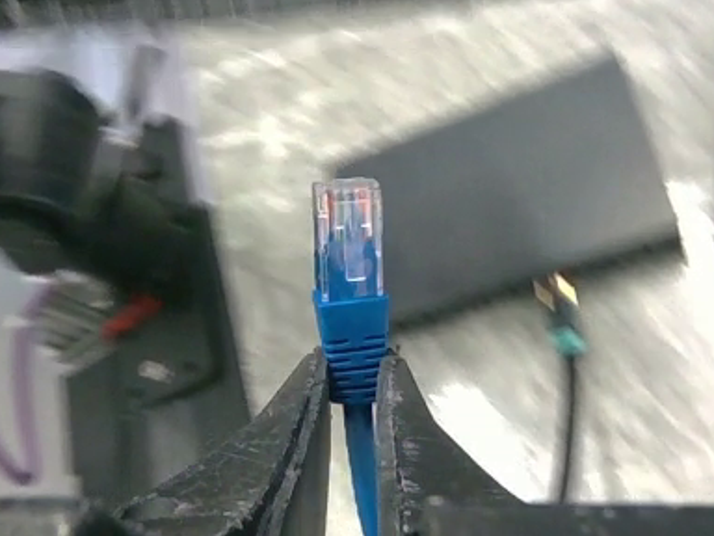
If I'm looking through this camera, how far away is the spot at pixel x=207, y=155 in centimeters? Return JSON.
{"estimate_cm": 48.7}
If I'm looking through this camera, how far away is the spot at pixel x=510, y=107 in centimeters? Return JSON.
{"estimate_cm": 36.1}
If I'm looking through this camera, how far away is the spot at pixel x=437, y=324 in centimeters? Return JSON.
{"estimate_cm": 36.1}
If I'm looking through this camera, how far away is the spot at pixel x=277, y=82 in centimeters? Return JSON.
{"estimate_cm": 48.2}
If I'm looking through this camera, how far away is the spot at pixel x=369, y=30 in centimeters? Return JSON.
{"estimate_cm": 46.2}
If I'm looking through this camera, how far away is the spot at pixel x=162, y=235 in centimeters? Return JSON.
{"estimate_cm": 42.7}
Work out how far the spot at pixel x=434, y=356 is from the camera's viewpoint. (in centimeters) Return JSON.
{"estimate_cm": 35.6}
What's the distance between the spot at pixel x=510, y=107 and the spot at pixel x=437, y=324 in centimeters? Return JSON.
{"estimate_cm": 11.3}
